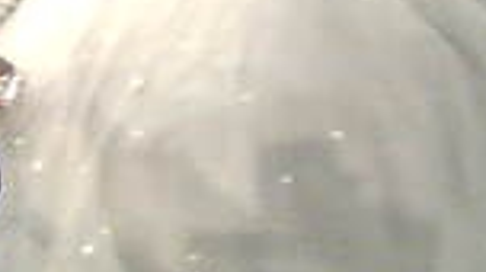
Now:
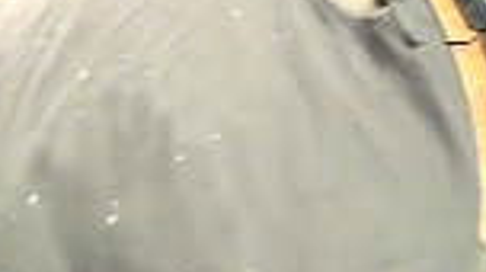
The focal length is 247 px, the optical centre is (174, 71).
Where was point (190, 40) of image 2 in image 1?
[267, 5]
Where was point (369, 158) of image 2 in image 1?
out of view
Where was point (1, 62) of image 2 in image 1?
[52, 87]
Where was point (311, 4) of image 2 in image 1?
out of view
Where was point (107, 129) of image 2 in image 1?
[174, 149]
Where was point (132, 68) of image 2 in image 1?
[198, 60]
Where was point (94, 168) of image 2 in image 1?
[162, 205]
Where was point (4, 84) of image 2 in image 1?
[56, 112]
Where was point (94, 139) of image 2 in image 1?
[159, 164]
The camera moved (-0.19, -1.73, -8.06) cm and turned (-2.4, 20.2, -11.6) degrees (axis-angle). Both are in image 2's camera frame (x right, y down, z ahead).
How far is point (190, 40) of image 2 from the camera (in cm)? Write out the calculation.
Match in image 1: (267, 5)
Lens distortion: too large to triangulate
Depth by eye ≈ 29.3 cm
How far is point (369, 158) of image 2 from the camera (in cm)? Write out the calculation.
Match in image 1: out of view, so can't triangulate
Depth by eye ≈ 20.4 cm
